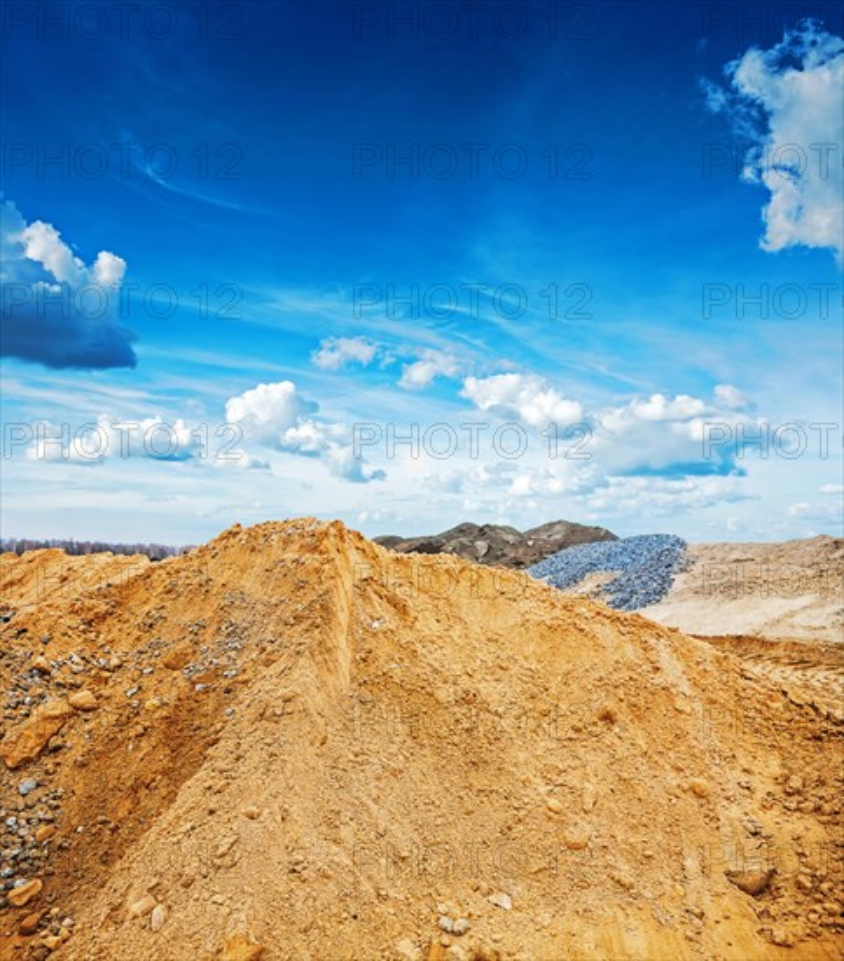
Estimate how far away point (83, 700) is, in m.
7.570
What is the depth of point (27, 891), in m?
6.137
